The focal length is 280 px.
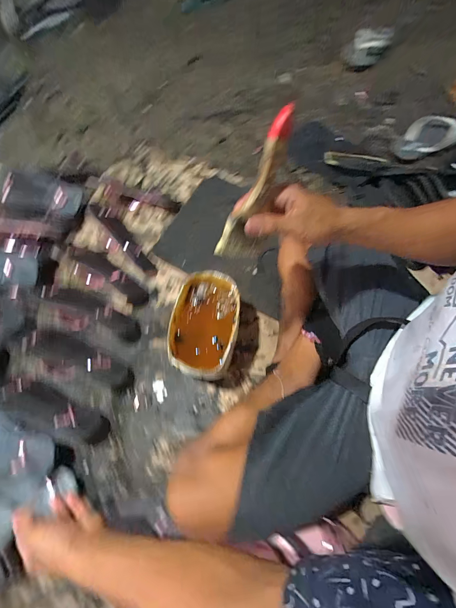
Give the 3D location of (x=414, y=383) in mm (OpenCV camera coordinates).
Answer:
(174, 74, 260)

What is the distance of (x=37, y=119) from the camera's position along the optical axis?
90.3cm

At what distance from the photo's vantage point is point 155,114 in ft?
2.907

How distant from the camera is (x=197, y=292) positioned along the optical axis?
1.887 ft

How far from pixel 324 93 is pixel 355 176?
1.292 ft

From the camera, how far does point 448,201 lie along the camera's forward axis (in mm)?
371

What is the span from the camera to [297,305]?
563 millimetres

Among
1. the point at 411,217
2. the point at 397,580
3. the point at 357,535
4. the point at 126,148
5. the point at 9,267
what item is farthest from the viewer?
the point at 126,148

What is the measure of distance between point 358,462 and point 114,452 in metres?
0.443

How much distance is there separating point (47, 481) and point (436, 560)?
58.6 cm

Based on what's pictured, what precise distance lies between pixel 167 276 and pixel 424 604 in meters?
0.627

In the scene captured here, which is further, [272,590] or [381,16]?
[381,16]

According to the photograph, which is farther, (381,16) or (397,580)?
(381,16)

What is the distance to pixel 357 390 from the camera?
0.435 meters

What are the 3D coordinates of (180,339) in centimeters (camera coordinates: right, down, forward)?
(-9.6, 7.2, 56.8)

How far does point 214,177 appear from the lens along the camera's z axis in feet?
2.497

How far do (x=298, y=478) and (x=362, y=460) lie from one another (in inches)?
4.05

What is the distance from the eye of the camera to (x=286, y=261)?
56.7 centimetres

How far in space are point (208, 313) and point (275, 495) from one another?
0.333m

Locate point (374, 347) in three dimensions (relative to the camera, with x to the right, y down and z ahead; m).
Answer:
(0.243, 0.072, 0.461)

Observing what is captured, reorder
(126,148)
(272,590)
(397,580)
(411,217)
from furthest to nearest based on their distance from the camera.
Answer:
(126,148), (411,217), (272,590), (397,580)

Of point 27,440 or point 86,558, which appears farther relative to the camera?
point 27,440

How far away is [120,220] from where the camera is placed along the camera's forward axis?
2.393ft
